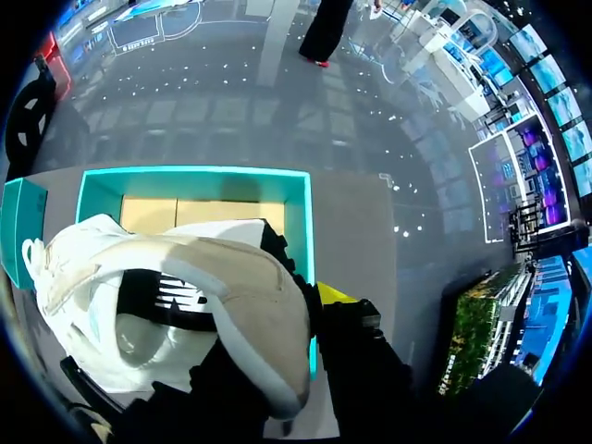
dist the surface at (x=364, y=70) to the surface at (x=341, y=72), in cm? About 13.9 cm.
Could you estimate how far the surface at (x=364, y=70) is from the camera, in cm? About 58.9 cm.
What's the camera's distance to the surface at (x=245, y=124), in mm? About 403 mm.
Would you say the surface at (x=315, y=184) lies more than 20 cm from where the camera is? Yep.
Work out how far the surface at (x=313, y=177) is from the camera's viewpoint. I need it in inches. About 16.6 in.
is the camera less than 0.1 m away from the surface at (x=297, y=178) Nope.
